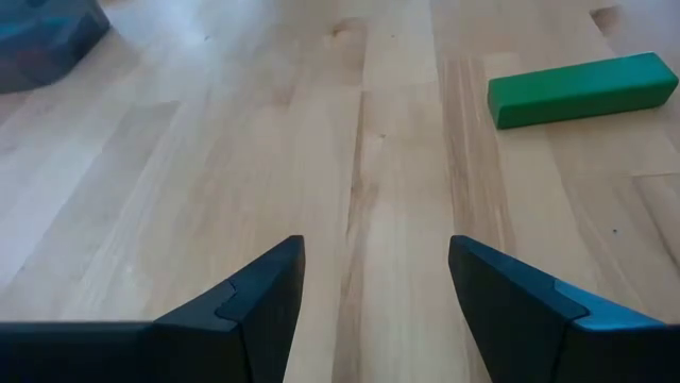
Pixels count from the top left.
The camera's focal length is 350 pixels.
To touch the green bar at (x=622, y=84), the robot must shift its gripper 12 centimetres to the right, 5 centimetres up and 7 centimetres forward.
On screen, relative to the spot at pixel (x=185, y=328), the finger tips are higher.
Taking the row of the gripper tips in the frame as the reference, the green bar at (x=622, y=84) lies above it.
